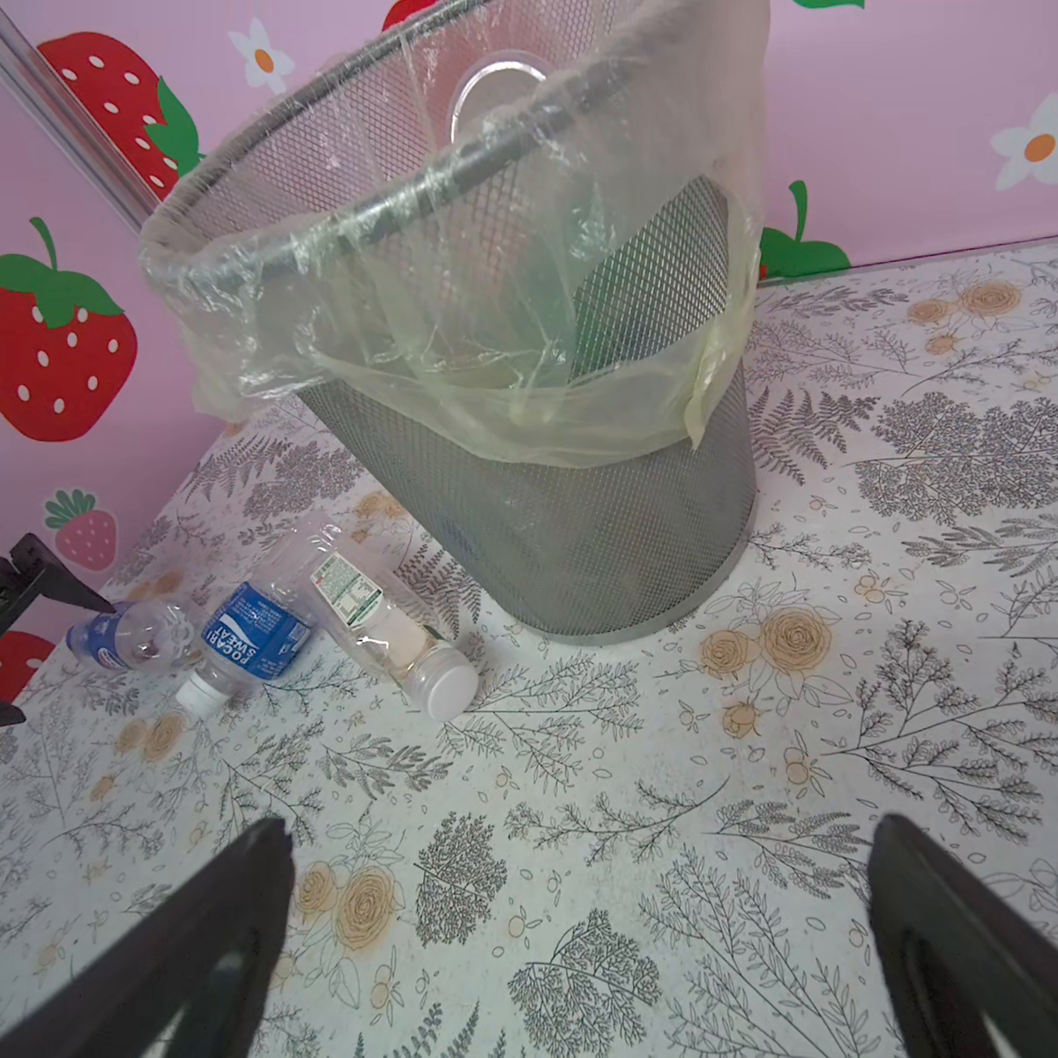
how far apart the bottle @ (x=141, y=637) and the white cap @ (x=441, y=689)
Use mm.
312mm
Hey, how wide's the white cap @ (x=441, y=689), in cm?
4.2cm
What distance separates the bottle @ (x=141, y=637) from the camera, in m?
0.497m
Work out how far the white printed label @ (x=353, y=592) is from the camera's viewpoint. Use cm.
41.5cm
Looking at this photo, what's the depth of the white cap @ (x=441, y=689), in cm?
36.4cm
